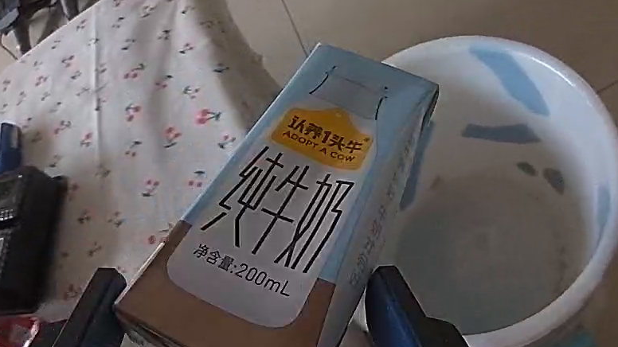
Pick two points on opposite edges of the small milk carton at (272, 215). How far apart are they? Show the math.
Real span: about 4.3 cm
Endpoints: (209, 184), (374, 266)
Span in pixels = sqrt((374 - 209)^2 + (266 - 184)^2) = 184 px
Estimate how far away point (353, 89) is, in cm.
13.6
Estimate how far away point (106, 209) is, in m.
0.33
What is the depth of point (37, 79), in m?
0.45
